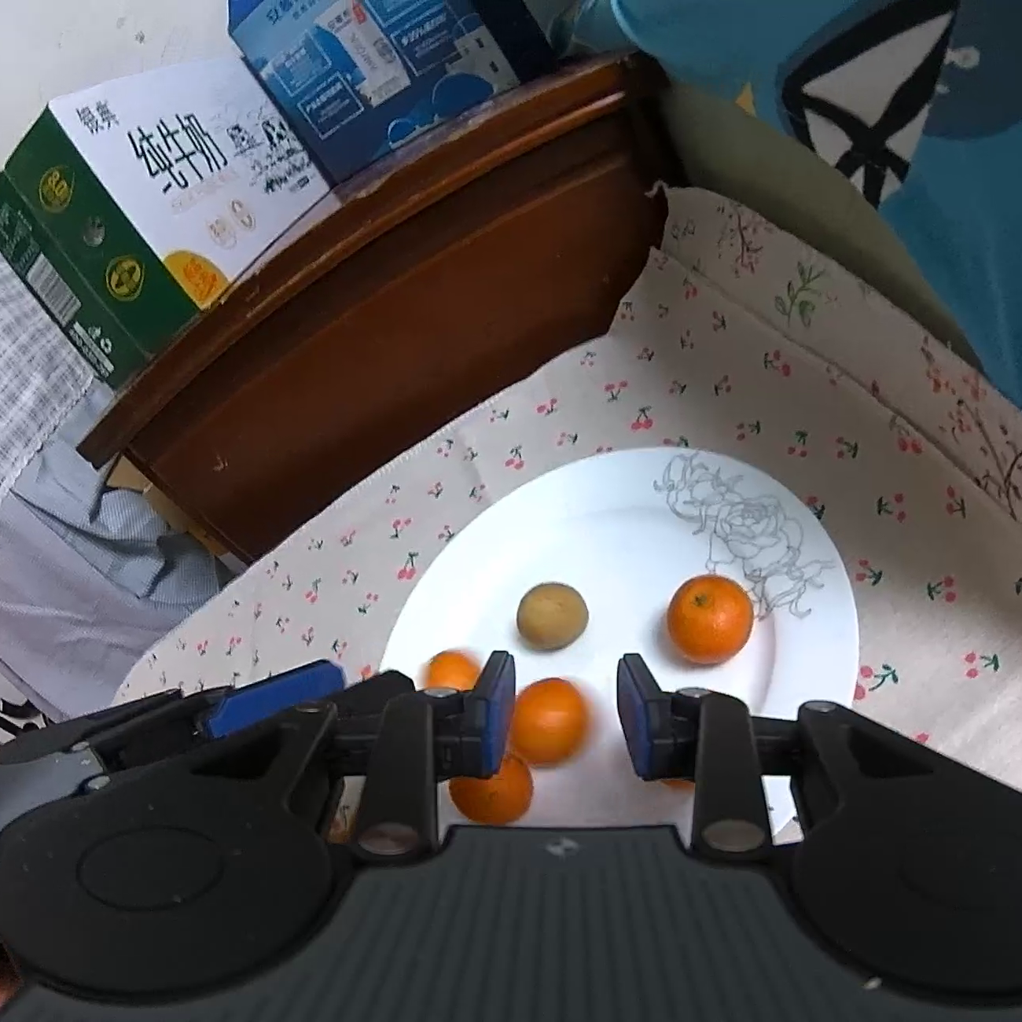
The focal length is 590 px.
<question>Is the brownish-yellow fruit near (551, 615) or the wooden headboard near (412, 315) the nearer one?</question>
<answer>I'd say the brownish-yellow fruit.</answer>
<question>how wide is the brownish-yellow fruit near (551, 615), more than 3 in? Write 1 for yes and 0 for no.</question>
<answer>0</answer>
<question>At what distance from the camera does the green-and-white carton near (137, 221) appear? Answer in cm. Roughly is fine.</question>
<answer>Roughly 26 cm from the viewpoint.</answer>
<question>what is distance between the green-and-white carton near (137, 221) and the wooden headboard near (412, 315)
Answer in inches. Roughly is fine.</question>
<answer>Best guess: 8 in.</answer>
